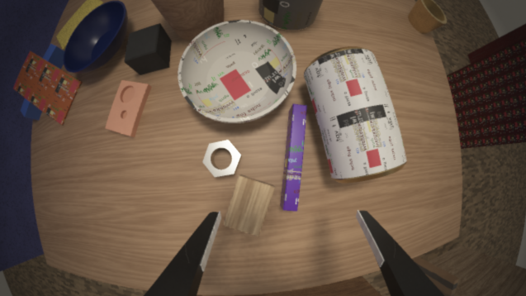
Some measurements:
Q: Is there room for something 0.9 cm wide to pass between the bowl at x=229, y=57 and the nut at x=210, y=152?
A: yes
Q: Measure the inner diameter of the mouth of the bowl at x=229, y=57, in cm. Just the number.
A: 10.5
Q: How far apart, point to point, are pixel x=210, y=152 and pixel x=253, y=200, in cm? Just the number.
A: 6.0
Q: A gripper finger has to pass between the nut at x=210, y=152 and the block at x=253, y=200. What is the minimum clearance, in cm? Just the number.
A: 0.6
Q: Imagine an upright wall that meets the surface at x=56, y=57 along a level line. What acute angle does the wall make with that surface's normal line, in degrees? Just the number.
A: 89
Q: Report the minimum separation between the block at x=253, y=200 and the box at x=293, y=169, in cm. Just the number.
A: 0.9
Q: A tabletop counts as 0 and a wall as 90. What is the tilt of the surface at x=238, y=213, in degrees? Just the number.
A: 0
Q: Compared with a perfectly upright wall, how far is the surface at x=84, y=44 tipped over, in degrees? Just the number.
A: 39
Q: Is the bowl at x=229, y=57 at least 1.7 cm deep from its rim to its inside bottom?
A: yes
